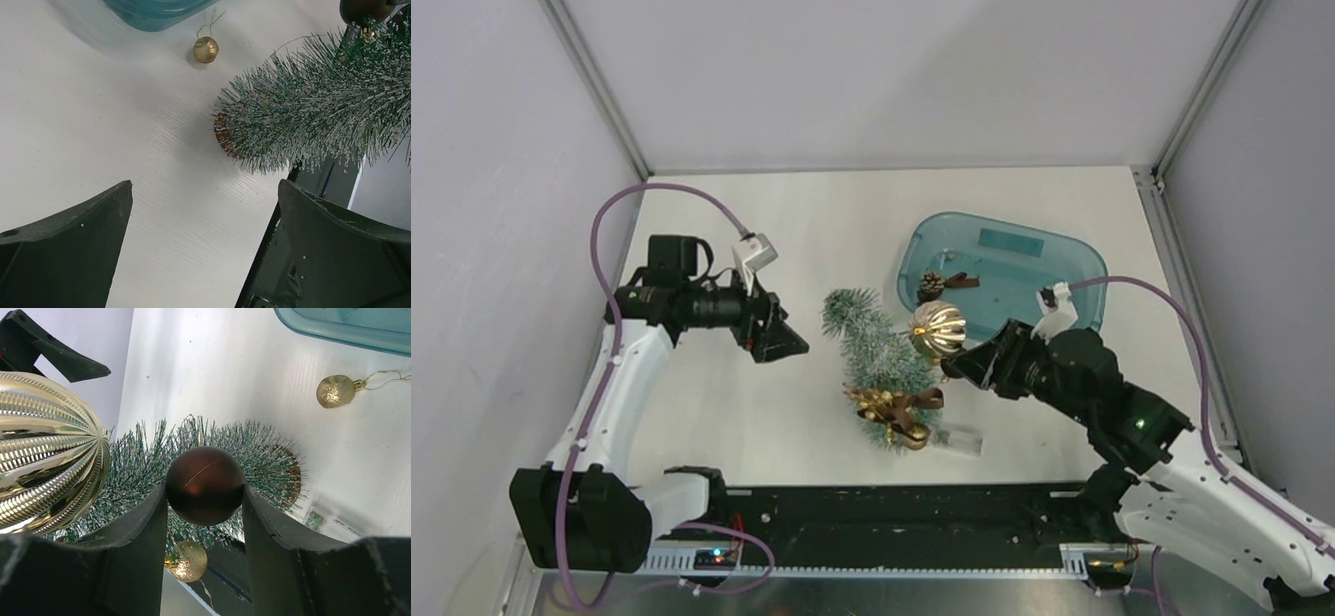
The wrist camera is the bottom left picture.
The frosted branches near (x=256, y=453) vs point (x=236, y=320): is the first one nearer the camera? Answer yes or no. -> Yes.
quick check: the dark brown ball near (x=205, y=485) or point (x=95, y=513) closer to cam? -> Weighing the dark brown ball near (x=205, y=485) against point (x=95, y=513) for camera distance, the nearer is the dark brown ball near (x=205, y=485).
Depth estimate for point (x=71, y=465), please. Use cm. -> From the viewpoint of this photo, point (x=71, y=465) is 10.3 centimetres away.
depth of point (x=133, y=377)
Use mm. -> Point (x=133, y=377) is at a depth of 689 millimetres.
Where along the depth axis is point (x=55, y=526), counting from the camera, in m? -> Measured from the camera, point (x=55, y=526) is 0.112 metres away.
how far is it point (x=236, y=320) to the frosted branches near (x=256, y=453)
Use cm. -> The distance separating point (x=236, y=320) and the frosted branches near (x=256, y=453) is roughly 27.4 centimetres.
